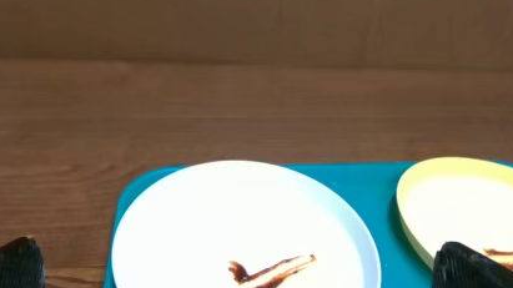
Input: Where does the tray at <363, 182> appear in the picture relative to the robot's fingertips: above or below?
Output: Above.
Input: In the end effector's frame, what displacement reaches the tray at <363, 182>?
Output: 11.9 centimeters to the right, then 15.4 centimeters down, then 24.9 centimeters forward.
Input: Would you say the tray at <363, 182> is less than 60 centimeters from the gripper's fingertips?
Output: Yes.
